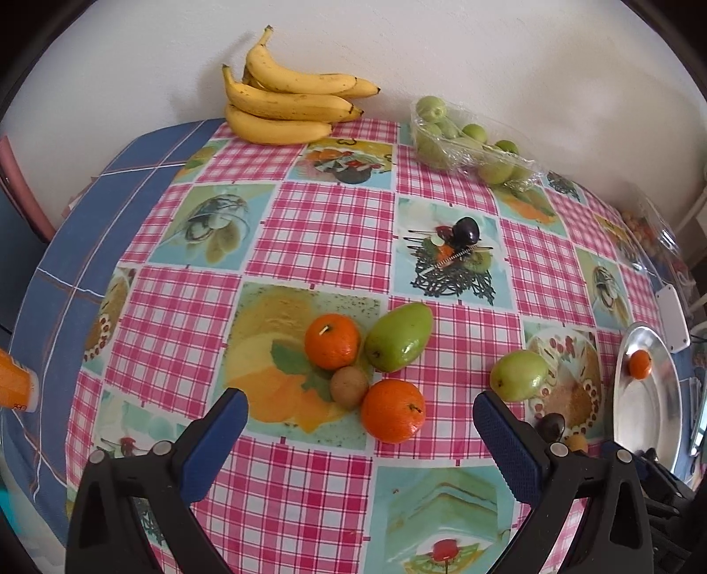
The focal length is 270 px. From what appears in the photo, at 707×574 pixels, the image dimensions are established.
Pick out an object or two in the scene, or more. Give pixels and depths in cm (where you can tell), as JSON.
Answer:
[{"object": "clear plastic pack", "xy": [473, 146]}, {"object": "small brown fruit", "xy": [350, 385], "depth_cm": 16.5}, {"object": "green mango", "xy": [400, 337], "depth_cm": 17.1}]

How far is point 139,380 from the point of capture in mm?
169

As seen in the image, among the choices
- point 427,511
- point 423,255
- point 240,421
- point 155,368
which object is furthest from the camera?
point 423,255

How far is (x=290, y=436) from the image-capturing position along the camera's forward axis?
0.550 ft

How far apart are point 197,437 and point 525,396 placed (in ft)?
0.649

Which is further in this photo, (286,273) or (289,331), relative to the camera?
(286,273)

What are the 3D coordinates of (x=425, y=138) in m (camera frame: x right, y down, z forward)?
(0.078, -0.200, 0.263)

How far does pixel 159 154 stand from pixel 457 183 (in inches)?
18.81

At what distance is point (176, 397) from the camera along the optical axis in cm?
16.9

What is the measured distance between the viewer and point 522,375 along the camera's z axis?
0.162m

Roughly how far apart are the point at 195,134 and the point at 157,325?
37.1 cm

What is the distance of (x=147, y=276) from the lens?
0.211 m

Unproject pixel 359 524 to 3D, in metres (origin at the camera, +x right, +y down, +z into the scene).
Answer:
(0.001, 0.144, 0.142)

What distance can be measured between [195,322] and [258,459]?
12.1cm

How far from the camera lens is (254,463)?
0.156 meters

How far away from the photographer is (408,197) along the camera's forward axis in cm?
27.2

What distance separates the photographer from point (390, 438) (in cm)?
14.9

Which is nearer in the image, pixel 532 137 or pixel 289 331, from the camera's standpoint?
pixel 289 331
